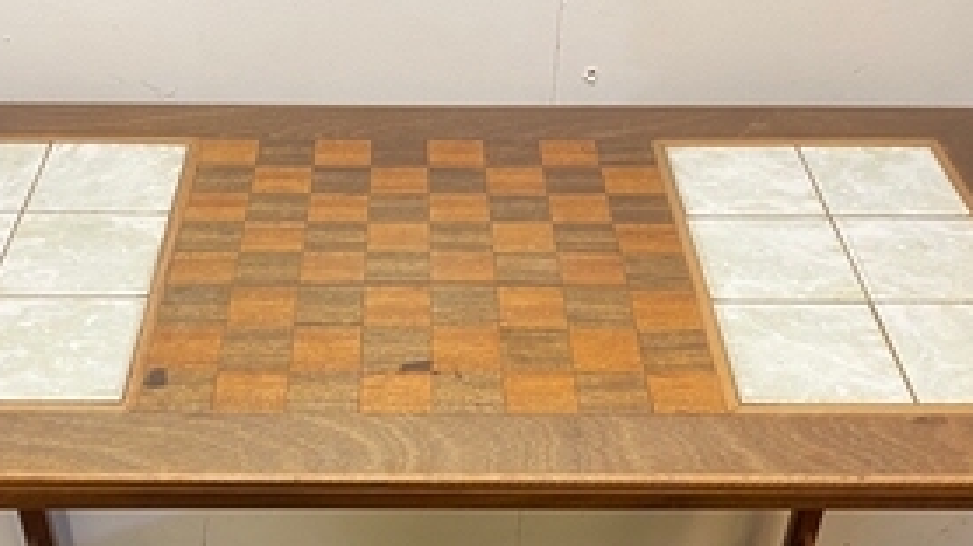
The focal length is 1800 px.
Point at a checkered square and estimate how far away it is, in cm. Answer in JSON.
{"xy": [425, 285], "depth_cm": 112.2}
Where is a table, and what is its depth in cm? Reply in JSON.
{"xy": [414, 372], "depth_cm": 105.9}
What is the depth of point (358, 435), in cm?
101.7
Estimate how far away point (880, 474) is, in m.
0.996
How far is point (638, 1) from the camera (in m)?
1.270
